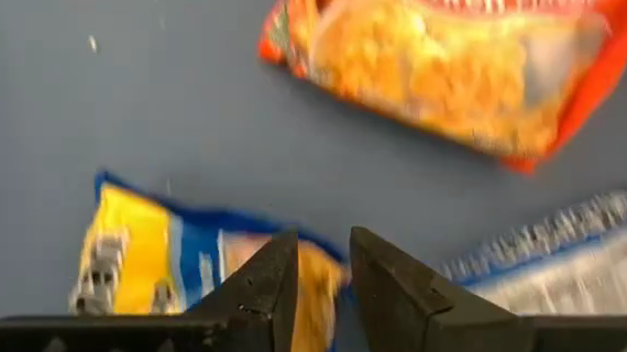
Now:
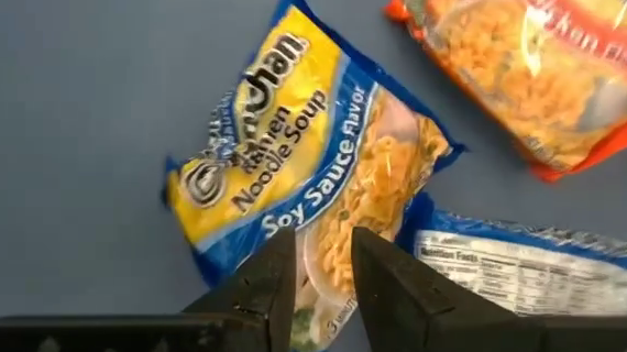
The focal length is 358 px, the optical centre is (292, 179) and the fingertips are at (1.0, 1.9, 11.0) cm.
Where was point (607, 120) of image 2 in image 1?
[559, 78]
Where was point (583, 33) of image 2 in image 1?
out of view
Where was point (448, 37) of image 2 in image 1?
[330, 62]
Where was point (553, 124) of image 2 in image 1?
[497, 110]
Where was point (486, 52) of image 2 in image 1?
[379, 61]
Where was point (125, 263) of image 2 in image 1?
out of view
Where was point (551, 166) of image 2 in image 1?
[519, 157]
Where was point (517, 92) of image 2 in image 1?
[436, 92]
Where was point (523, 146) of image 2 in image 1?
[473, 150]
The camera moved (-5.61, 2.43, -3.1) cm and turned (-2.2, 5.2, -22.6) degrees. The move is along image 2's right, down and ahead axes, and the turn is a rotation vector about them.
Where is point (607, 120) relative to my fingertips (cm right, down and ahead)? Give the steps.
Match in image 1: (559, 78)
Lens distortion: small
Without the rotation = (559, 78) rotated by (2.2, -5.2, 22.6) degrees = (533, 169)
Parallax in x = 533 - 607 = -74 px
Pixels from centre = 533 - 292 = 241 px
Depth = (focal length * move right - pixels from centre * move ahead) / parallax = (358 * (-5.61) - 241 * (-3.1)) / (-74) = (-2008.38 - (-747.1)) / (-74) = -1261.28 / (-74) = 17.0 cm
Right of the camera ≈ 15.2 cm
Down from the camera ≈ -2.9 cm
From the fingertips = (right, down, depth) - fingertips = (15.2, -2.9, 17.0) - (1.0, 1.9, 11.0) = (14.2, -4.8, 6.0) cm
Between the fingers? no
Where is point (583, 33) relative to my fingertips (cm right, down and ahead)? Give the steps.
Match in image 1: out of view, so can't triangulate
Depth ≈ 16.1 cm
Right of the camera ≈ 13.3 cm
Down from the camera ≈ -6.7 cm
From the fingertips = (right, down, depth) - fingertips = (13.3, -6.7, 16.1) - (1.0, 1.9, 11.0) = (12.3, -8.6, 5.1) cm
Between the fingers? no
